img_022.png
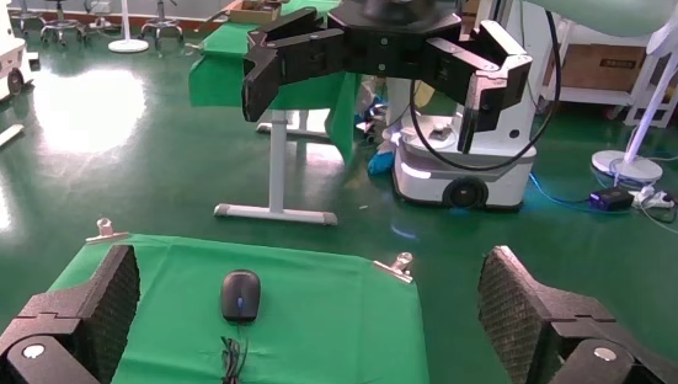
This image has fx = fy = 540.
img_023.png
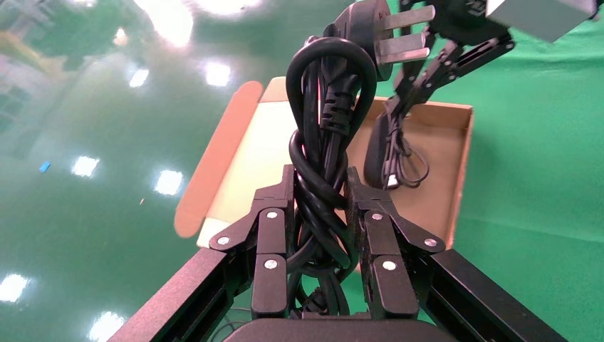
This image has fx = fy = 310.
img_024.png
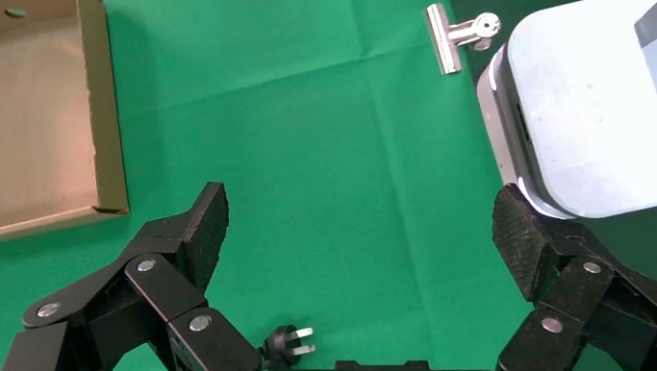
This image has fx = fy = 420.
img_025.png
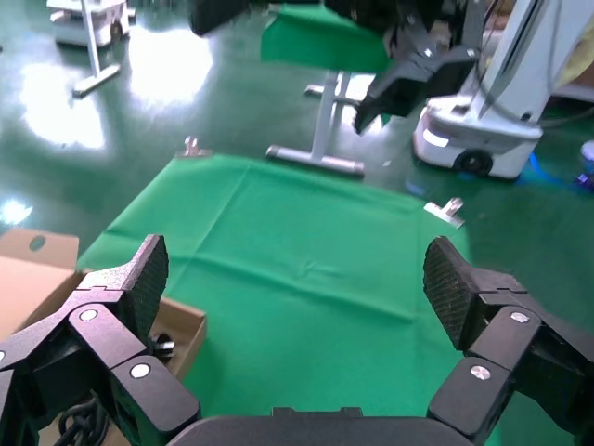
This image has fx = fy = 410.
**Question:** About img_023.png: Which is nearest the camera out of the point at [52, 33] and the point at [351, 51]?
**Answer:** Between the point at [52, 33] and the point at [351, 51], the one that comes first in depth is the point at [351, 51].

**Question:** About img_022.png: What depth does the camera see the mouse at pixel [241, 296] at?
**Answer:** The camera's distance to the mouse at pixel [241, 296] comes out to 83 centimetres.

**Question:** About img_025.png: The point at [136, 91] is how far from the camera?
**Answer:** Seen from the camera, the point at [136, 91] lies at a depth of 231 centimetres.

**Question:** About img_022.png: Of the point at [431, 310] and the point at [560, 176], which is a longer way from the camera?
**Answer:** Between the point at [560, 176] and the point at [431, 310], the one that lies farther from the camera is the point at [560, 176].

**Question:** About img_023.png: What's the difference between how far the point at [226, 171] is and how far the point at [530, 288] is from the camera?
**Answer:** Relative to the point at [530, 288], the point at [226, 171] is further back by 19 centimetres.

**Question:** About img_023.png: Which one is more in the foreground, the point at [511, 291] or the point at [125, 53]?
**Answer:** Weighing the point at [511, 291] against the point at [125, 53] for camera distance, the nearer is the point at [511, 291].

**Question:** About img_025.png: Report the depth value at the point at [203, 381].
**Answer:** Looking through the camera, the point at [203, 381] is about 46 centimetres away.

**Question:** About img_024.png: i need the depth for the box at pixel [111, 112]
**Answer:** Along the camera's viewing axis, the box at pixel [111, 112] is 44 centimetres out.

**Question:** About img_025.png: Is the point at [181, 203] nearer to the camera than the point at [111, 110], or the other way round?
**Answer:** Looking at the point at [111, 110] and the point at [181, 203], what sits nearer the lens is the point at [181, 203].

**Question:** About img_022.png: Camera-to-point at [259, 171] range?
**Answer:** The camera's distance to the point at [259, 171] comes out to 262 centimetres.

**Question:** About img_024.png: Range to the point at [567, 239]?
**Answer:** Along the camera's viewing axis, the point at [567, 239] is 12 centimetres out.

